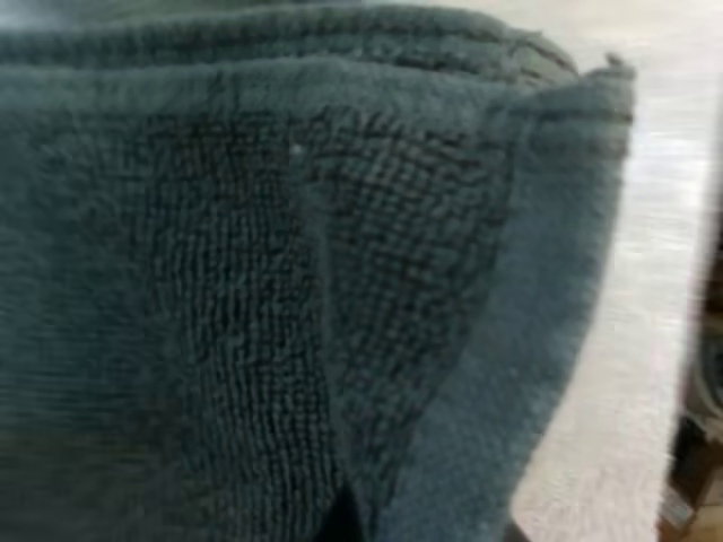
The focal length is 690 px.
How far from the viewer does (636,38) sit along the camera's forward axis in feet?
0.701

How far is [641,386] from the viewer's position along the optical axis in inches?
9.27

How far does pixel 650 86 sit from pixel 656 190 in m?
0.033

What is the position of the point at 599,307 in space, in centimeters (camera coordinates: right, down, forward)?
(7.4, 0.8, 22.3)

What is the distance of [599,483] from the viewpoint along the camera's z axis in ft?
0.763

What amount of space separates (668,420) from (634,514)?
0.035m

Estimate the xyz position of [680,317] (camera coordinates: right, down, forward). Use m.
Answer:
(0.107, 0.012, 0.239)

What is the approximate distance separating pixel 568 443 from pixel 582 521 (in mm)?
28

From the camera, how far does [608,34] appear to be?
20.9 centimetres

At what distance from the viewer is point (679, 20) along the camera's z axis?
0.219m

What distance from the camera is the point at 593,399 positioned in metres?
0.227

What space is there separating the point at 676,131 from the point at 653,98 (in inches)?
0.57

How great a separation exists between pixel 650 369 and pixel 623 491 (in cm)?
4.3

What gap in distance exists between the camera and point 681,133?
0.742ft

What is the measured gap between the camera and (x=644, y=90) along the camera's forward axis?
217 millimetres

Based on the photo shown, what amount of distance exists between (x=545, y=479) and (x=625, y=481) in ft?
0.113

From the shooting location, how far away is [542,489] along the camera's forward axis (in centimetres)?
22.3

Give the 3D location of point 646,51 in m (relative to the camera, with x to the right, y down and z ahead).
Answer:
(0.086, -0.072, 0.216)
